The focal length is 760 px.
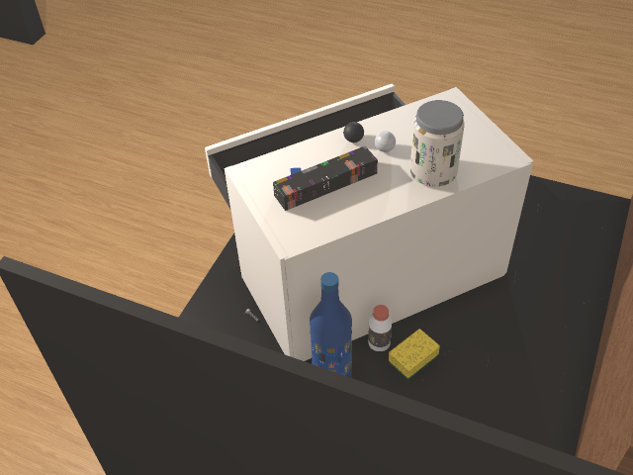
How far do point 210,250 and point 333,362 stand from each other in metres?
1.400

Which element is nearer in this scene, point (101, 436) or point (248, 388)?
point (248, 388)

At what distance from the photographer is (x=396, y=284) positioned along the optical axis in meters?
1.495

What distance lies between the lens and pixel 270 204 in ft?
4.511

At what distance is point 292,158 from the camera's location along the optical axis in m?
1.455

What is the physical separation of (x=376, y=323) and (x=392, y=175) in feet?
0.950

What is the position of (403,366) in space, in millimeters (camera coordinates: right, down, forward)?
(167, 249, 1482)

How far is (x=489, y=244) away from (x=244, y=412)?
0.711 meters

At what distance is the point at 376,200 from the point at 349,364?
31.9 cm

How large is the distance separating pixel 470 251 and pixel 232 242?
54.4 cm

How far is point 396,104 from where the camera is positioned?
5.889 ft

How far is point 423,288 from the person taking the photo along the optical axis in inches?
61.08

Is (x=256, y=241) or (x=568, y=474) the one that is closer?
(x=568, y=474)

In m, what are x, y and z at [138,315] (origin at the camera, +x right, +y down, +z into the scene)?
(-0.228, 0.100, 0.975)

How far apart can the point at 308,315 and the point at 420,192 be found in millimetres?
308

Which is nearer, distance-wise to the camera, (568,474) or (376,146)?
(568,474)

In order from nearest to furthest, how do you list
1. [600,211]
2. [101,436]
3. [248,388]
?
[248,388] < [101,436] < [600,211]

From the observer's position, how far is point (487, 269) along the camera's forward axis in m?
1.615

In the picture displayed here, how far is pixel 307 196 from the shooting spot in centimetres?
136.4

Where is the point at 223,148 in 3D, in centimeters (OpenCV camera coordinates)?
(-20.6, -19.5, 167.9)

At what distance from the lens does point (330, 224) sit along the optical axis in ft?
4.389

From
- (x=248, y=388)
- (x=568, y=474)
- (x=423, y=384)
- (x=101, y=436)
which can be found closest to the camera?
(x=568, y=474)

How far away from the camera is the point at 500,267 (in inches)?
64.40
